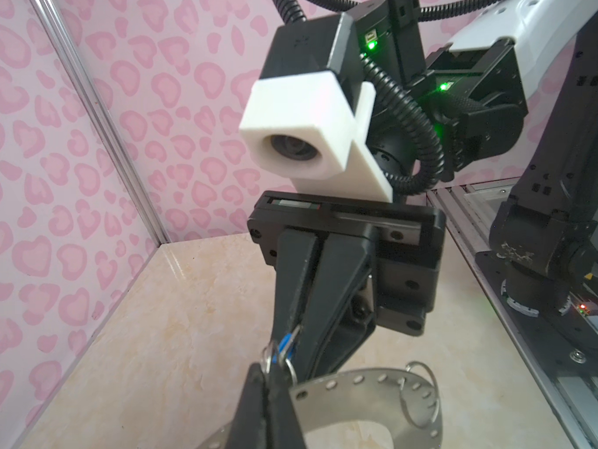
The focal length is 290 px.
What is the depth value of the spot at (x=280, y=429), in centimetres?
6.8

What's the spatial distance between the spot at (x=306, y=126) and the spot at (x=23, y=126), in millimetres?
679

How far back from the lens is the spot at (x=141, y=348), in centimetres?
52.5

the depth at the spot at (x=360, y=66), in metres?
0.109

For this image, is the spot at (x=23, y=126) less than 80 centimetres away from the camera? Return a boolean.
true

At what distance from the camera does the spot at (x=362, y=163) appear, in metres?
0.126

